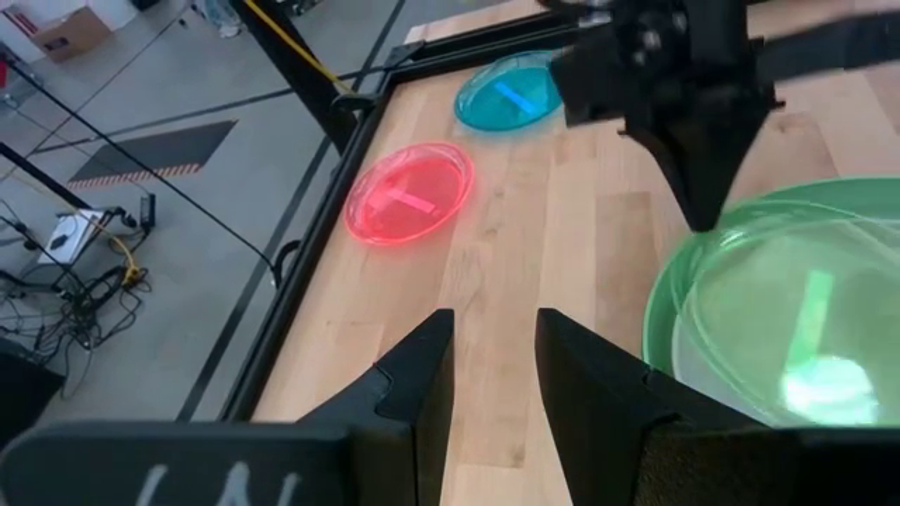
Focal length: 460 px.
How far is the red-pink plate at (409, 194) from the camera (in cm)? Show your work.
Physical span ≈ 16.8 cm
Edge pixels: (345, 223), (471, 165)
Apparent span = sqrt((471 - 345)^2 + (223 - 165)^2) = 139 px
Distance from the camera = focal length * physical span / apparent span = 460 * 16.8 / 139 = 55.6 cm
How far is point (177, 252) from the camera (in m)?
2.623
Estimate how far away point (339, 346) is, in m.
0.446
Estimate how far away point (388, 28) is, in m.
3.437
